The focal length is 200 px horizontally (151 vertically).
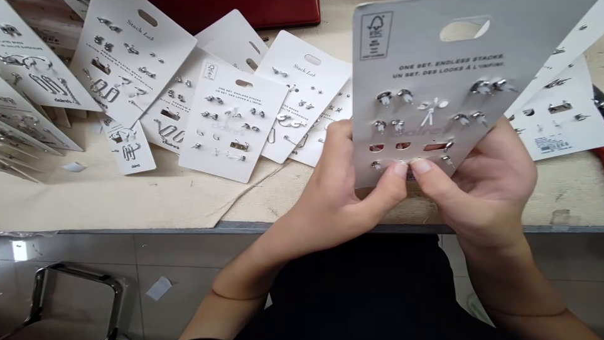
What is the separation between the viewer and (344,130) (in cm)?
10.0

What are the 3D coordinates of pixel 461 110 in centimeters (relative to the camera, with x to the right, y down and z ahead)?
(7.4, -3.6, 8.2)

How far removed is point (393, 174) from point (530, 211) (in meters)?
0.184

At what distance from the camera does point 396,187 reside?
0.114 m

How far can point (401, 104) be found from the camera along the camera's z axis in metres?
0.081

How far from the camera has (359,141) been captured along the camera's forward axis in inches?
4.11

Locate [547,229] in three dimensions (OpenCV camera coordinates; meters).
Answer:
(0.242, 0.078, 0.180)

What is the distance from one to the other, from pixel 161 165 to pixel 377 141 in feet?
0.780

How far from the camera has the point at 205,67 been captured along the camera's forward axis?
159 mm

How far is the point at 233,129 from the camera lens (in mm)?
186

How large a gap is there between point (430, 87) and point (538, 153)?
0.172m

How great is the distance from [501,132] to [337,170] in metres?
0.090

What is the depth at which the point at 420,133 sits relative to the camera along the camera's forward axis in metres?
0.098

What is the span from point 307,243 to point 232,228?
0.418 ft

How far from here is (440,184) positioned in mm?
105

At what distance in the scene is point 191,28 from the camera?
6.55 inches

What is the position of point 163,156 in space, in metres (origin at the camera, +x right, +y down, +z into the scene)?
(-0.151, -0.021, 0.233)
